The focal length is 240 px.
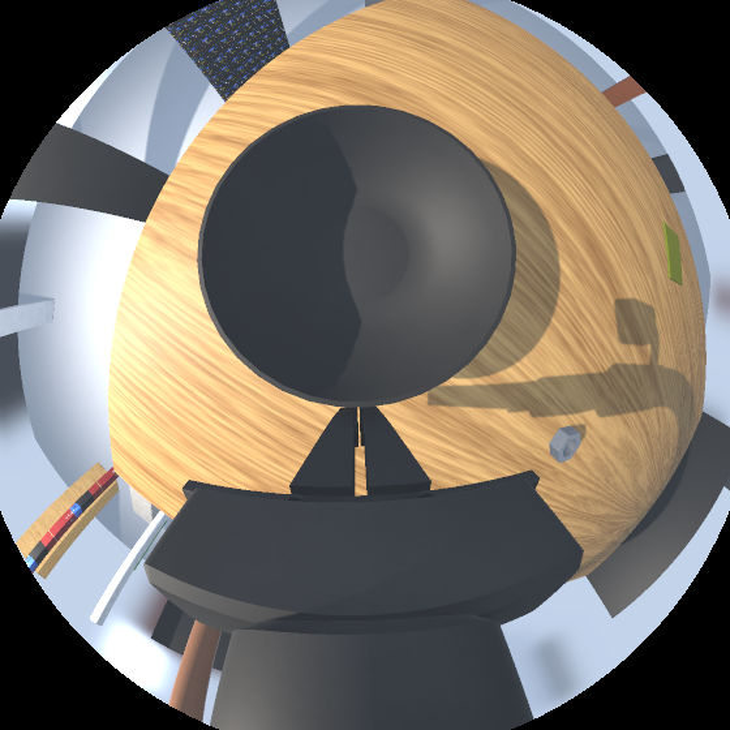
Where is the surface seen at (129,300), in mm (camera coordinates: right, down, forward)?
(-208, -57, 140)

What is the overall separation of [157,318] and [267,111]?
190 mm

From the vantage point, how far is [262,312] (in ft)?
0.418

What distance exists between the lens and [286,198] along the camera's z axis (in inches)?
4.62

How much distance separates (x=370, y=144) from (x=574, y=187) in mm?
196

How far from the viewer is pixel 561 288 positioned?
14.9cm

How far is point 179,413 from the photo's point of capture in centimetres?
16.9

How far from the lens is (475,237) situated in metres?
0.115

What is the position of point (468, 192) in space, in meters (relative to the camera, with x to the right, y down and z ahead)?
(0.057, -0.094, 0.102)

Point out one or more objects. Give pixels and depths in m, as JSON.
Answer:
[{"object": "bowl", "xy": [356, 256], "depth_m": 0.139}, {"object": "nut", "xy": [561, 442], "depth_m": 0.175}]

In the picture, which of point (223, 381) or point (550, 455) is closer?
point (223, 381)

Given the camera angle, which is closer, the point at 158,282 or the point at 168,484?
the point at 158,282

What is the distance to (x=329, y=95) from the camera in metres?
0.104

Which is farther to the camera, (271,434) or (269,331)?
(271,434)

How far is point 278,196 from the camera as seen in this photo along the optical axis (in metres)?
0.113

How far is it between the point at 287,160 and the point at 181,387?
18.3cm

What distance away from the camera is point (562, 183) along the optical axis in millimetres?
122

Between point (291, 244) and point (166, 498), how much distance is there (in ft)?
1.054
